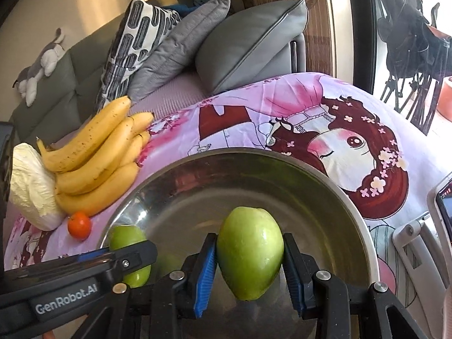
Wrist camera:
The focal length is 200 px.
What's the minimum gripper opening that fits around the rounder green fruit at (249, 240) (mm)? Just the number.
36

please estimate depth for the steel bowl
Report lengths in mm. Just the number.
110

Could you estimate how far the rounder green fruit at (249, 240) is from the camera (mm)? Just the number.
97

Length of the straight line joining the rounder green fruit at (249, 240) and the steel bowl at (257, 338) (mm)? Just the number.
83

